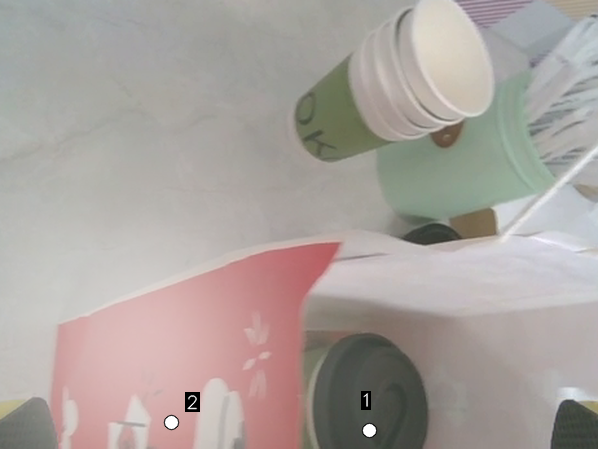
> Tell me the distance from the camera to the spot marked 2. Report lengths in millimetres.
177
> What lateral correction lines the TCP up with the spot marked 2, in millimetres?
left by 45
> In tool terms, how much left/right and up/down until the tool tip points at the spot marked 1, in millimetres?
right by 38, then down by 144
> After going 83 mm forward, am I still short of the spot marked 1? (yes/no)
yes
